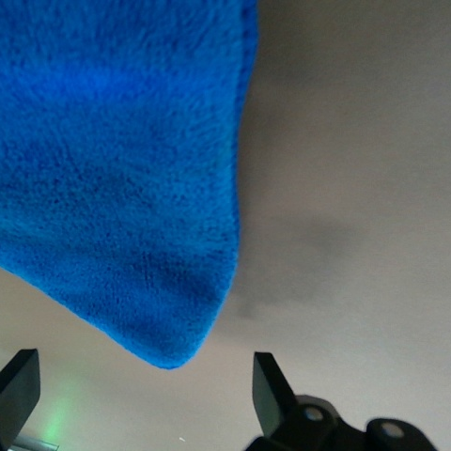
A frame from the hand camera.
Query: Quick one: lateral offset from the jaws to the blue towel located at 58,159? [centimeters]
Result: Left 2.4 cm
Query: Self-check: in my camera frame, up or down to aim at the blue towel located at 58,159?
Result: Up
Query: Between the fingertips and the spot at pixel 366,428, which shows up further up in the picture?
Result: The fingertips
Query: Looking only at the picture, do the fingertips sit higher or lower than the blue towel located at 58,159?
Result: Lower
